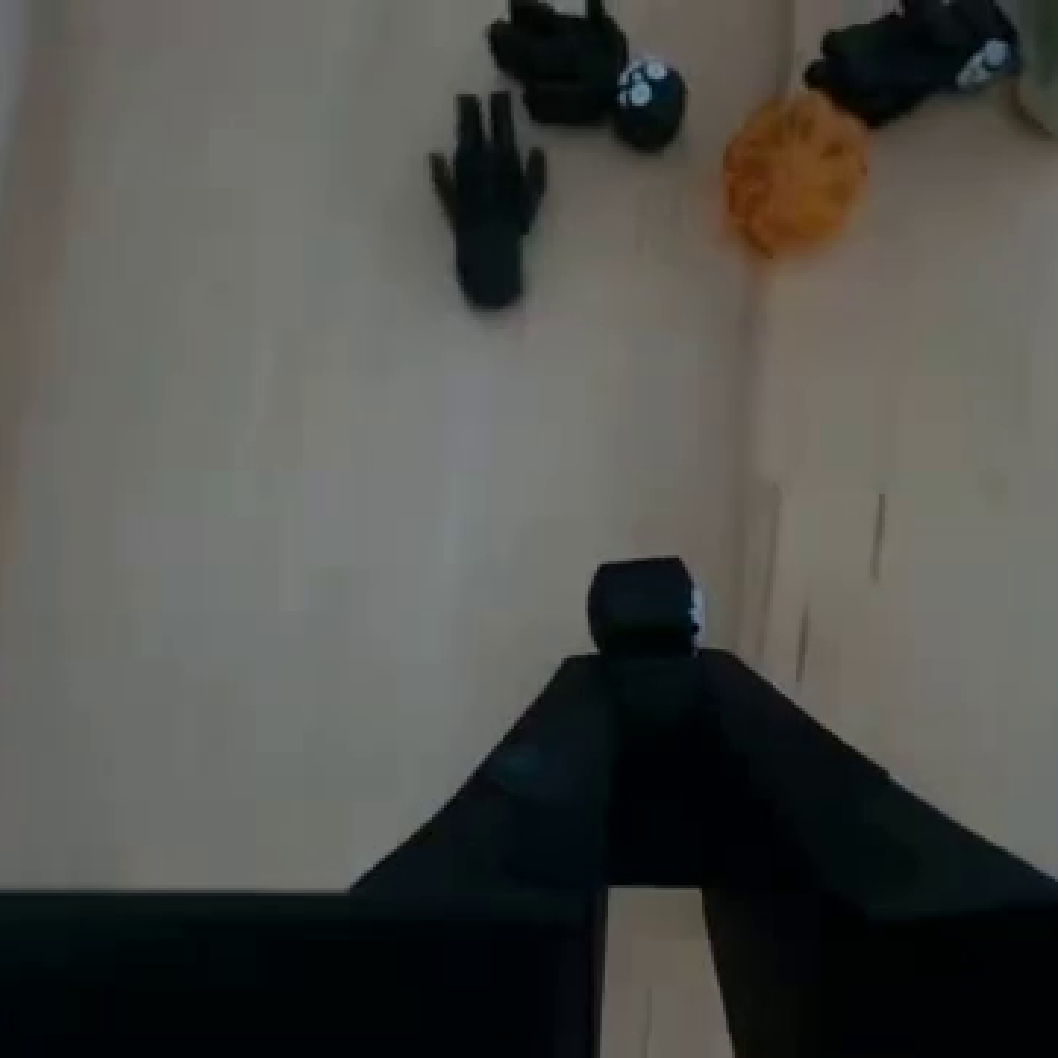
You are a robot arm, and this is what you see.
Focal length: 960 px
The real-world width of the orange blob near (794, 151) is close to 2.2 cm.
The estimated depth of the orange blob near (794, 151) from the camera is 15.0 cm.
